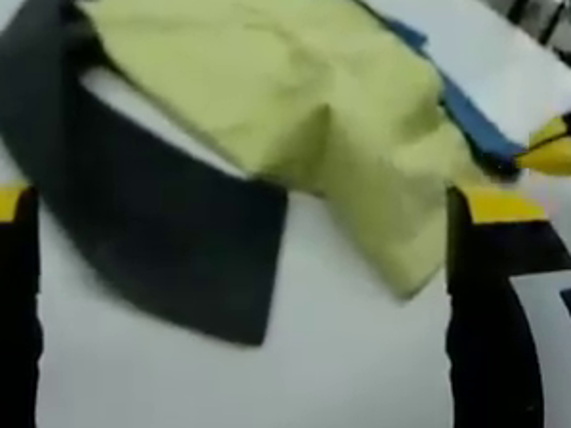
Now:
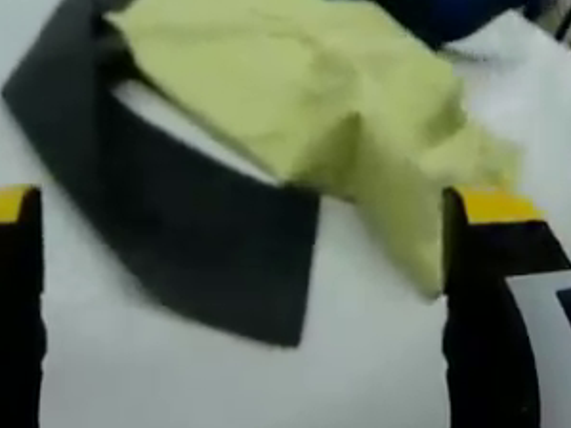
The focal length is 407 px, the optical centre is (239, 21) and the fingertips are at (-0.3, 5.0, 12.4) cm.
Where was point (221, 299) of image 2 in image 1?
[185, 295]
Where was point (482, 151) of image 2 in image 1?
[459, 150]
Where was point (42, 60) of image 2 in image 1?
[12, 46]
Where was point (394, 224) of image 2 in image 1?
[365, 221]
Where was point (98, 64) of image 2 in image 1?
[66, 50]
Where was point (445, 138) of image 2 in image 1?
[423, 135]
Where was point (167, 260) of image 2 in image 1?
[134, 256]
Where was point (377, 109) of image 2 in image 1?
[351, 104]
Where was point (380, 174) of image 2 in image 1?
[353, 171]
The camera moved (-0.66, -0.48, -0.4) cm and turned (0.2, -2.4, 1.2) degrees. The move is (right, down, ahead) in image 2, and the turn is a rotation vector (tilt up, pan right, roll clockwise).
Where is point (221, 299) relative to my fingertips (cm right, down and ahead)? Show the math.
Same point in image 1: (185, 295)
Lens distortion: too large to triangulate
Estimated depth ≈ 13.9 cm
Right of the camera ≈ -0.7 cm
Down from the camera ≈ 11.5 cm
Offset = (right, down, depth) − fingertips = (-0.7, 11.5, 13.9) − (-0.3, 5.0, 12.4) = (-0.4, 6.5, 1.5) cm
If I closed now, would that point be between the fingertips? no
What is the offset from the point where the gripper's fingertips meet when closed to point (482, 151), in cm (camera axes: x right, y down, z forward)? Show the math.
Same point in image 1: (459, 150)
Lens distortion: too large to triangulate
Estimated depth ≈ 25.2 cm
Right of the camera ≈ 18.1 cm
Down from the camera ≈ 9.7 cm
Offset = (right, down, depth) − fingertips = (18.1, 9.7, 25.2) − (-0.3, 5.0, 12.4) = (18.4, 4.7, 12.8) cm
If I closed now, would that point be between the fingertips? no
